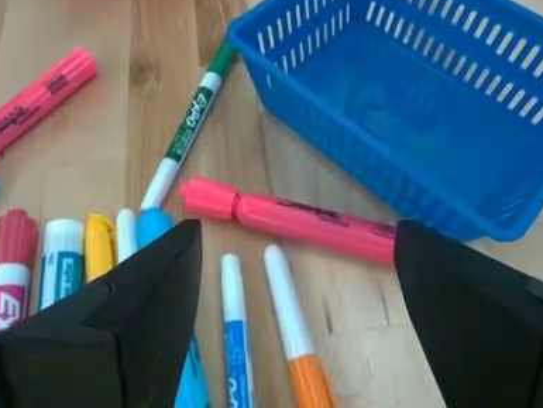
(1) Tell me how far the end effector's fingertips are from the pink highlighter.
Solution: 0.108 m.
